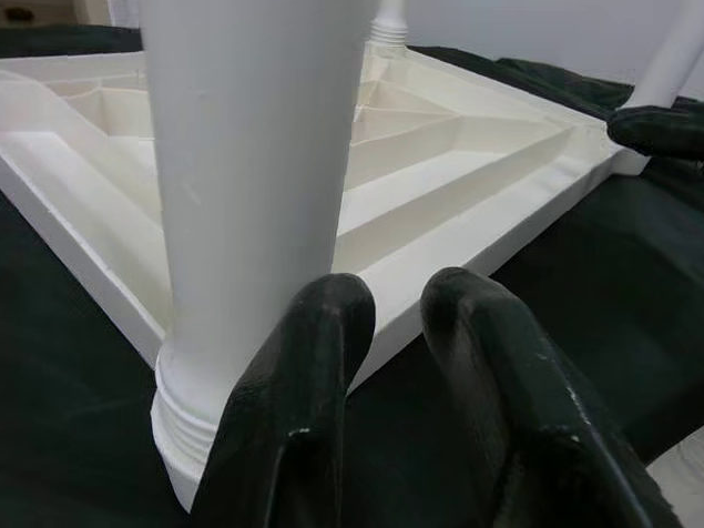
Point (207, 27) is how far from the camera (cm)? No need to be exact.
That's 7 cm.
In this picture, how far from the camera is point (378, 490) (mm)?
About 132 mm from the camera.
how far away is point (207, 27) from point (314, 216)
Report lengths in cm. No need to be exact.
roughly 4 cm
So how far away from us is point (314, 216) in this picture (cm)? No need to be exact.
The depth is 9 cm.
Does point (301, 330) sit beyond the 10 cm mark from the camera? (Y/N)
N
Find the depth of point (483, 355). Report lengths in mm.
66 mm from the camera.
